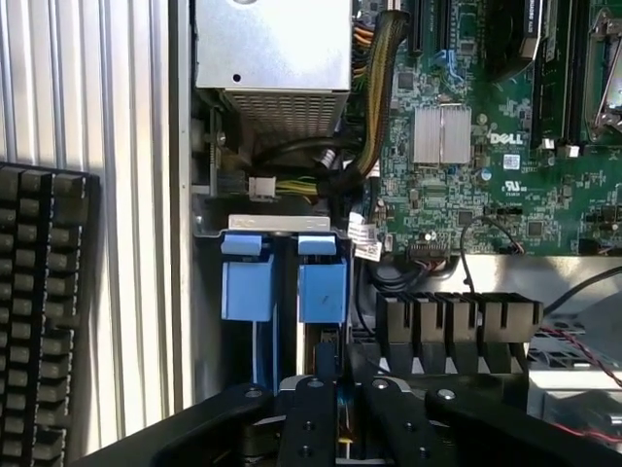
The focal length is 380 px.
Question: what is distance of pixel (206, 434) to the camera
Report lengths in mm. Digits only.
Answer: 86

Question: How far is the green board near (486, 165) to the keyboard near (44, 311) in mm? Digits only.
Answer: 368

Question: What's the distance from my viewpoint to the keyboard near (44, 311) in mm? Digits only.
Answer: 296

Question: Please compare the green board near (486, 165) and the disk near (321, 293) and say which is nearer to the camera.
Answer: disk

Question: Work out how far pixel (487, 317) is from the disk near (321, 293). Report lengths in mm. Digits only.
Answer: 127

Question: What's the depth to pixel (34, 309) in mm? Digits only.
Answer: 294

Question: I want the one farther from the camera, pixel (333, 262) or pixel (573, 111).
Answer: pixel (573, 111)

